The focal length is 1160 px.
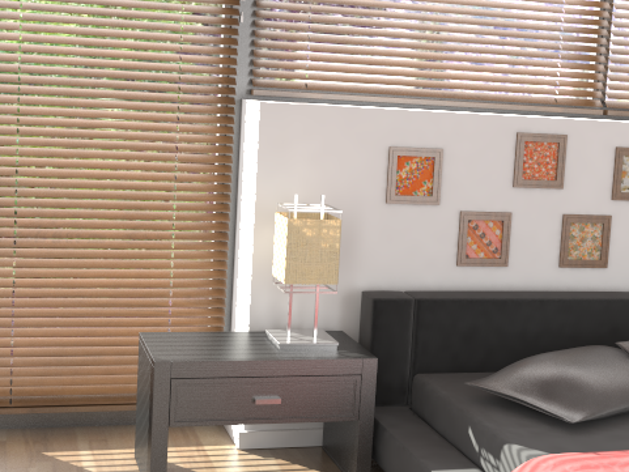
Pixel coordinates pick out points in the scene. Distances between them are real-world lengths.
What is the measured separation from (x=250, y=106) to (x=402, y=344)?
979 millimetres

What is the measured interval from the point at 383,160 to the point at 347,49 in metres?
0.48

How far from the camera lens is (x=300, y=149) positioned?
13.0 ft

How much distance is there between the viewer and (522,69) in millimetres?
4441

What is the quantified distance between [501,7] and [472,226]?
0.87 meters

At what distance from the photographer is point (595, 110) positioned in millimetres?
4519

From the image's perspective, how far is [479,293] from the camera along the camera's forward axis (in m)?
4.06

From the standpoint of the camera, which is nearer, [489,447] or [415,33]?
[489,447]

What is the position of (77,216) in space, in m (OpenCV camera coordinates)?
(-0.82, -0.07, 4.07)

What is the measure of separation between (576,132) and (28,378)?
215cm

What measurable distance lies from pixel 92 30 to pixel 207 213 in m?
0.76

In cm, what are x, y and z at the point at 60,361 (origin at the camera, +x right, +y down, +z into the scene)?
(-89, 44, 414)

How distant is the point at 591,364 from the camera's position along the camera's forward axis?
3.63 meters

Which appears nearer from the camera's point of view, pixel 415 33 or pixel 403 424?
pixel 403 424

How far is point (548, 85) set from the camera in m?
4.46

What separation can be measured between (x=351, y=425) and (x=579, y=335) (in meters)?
0.95

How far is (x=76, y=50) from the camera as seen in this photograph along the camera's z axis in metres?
4.01

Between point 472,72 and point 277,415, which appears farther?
point 472,72

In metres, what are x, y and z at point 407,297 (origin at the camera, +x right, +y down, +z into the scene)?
(0.32, 0.21, 3.95)

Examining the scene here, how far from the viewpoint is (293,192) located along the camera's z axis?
398 centimetres

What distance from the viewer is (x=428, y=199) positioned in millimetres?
4099

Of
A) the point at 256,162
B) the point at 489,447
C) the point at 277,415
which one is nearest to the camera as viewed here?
the point at 489,447

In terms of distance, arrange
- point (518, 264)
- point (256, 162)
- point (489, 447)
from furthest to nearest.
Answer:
point (518, 264) > point (256, 162) > point (489, 447)
